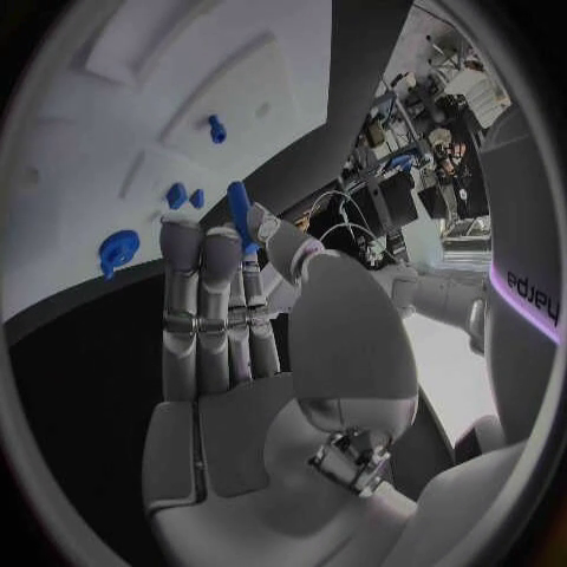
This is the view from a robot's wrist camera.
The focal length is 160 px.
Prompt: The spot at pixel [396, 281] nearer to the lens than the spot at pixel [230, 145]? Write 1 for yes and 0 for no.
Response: 0

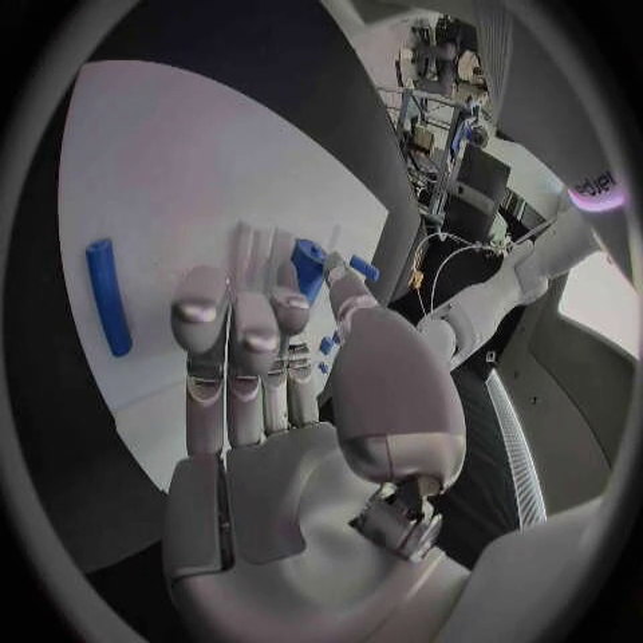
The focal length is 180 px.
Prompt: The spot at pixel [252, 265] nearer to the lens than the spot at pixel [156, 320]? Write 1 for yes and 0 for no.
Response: 0

